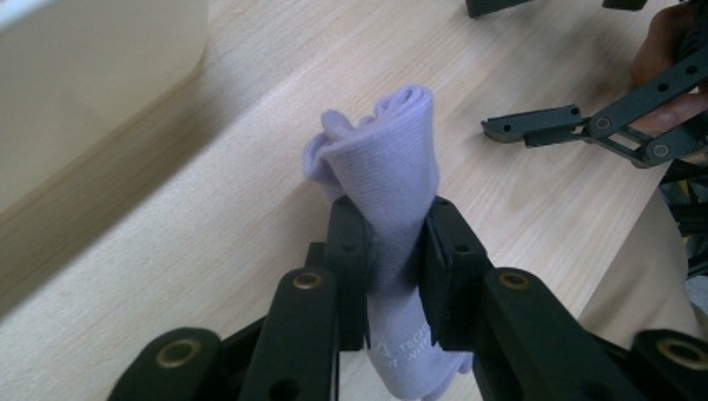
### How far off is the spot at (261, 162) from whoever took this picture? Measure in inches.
5.6 in

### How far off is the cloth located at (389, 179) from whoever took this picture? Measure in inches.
3.4 in

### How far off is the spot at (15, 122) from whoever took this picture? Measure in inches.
3.0 in

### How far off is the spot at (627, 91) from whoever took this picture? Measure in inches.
9.0 in

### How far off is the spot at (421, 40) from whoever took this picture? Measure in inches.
6.9 in

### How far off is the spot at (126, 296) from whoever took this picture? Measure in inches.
4.8 in

